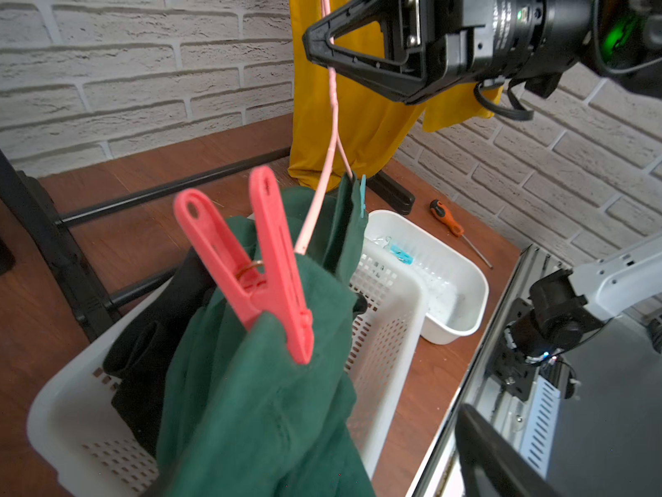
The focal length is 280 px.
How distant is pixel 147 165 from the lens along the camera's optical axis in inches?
21.93

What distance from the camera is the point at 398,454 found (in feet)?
1.12

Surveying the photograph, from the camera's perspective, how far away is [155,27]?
52.4 centimetres

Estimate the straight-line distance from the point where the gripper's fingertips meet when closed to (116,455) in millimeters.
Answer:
254

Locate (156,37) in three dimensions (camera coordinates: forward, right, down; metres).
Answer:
(0.532, -0.310, -0.353)

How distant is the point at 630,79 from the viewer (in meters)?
0.19

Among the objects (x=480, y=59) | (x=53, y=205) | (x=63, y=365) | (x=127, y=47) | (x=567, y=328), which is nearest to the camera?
(x=480, y=59)

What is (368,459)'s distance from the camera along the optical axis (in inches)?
9.06

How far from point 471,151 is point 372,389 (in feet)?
2.06

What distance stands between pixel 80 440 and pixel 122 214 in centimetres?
34.4

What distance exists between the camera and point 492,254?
0.62 metres

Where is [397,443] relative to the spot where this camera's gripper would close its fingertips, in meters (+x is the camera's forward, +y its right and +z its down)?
(0.254, 0.080, 0.182)

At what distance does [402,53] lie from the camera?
0.19 meters

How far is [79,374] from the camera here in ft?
0.80

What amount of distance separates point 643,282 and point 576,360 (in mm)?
247

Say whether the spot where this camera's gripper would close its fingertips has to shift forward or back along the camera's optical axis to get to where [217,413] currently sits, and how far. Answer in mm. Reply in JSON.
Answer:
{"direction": "back", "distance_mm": 21}

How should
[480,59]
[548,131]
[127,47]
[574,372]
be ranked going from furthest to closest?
[548,131] → [127,47] → [574,372] → [480,59]

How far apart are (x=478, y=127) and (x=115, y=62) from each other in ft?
2.42

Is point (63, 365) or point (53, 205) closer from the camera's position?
point (63, 365)

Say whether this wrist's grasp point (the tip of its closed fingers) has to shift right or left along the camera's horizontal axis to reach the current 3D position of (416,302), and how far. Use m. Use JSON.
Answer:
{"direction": "right", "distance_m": 0.106}

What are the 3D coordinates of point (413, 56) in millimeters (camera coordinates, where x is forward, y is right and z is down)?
(187, 56, -120)

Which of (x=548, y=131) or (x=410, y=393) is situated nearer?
(x=410, y=393)

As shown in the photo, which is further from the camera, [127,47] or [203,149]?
[203,149]

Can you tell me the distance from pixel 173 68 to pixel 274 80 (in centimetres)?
25.2

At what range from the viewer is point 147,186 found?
52.4cm

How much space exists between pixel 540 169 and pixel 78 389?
0.82 metres

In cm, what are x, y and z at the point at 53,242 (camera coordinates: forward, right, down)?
(35.3, -32.6, -0.7)
